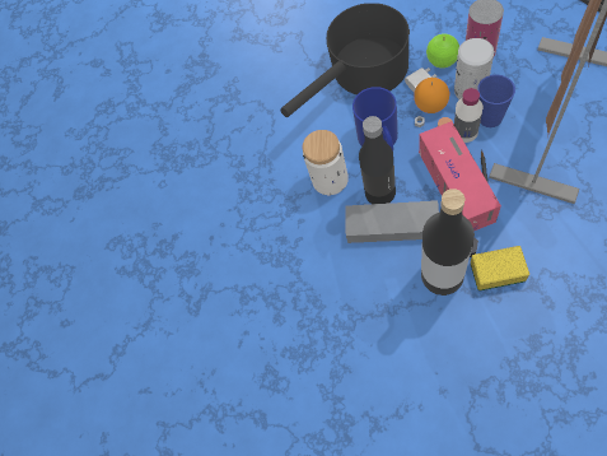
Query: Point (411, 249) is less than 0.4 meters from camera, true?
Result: no
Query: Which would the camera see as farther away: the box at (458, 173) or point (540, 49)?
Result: point (540, 49)
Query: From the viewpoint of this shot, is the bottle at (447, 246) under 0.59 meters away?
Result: no
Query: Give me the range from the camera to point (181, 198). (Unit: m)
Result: 1.143
